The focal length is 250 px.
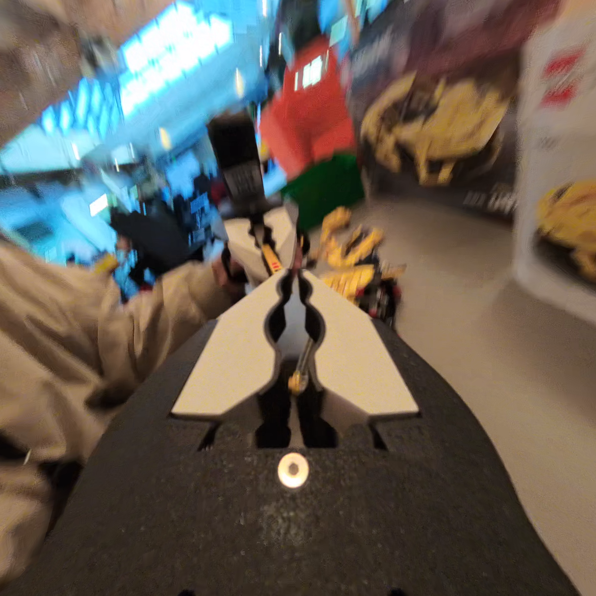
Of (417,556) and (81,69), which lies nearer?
(417,556)

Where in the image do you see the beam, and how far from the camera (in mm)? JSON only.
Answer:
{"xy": [272, 262], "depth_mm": 187}

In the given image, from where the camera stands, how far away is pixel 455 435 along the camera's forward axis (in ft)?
0.194

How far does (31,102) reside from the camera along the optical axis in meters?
3.715

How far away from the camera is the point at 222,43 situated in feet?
14.789

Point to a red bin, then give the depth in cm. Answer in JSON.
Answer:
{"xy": [306, 119], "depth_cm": 69.3}

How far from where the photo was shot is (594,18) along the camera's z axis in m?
0.128

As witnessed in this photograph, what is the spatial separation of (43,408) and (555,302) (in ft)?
1.793

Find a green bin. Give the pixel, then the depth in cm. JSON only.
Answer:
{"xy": [325, 187], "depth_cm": 58.6}

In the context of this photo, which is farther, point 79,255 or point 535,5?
point 79,255

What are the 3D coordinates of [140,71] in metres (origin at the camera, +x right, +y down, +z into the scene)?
(-2.742, -3.940, 4.344)

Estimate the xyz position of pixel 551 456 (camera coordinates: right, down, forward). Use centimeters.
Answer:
(15.8, 9.9, 15.6)

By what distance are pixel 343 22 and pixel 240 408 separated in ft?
21.296

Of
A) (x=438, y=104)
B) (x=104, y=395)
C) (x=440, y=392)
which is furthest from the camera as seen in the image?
(x=104, y=395)

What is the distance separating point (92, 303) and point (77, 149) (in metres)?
6.341

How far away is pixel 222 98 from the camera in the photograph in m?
4.934

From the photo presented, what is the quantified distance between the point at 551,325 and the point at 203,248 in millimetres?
1263

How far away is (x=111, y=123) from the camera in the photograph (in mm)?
4641

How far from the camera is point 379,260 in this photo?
0.377m

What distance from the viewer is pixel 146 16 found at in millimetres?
3638
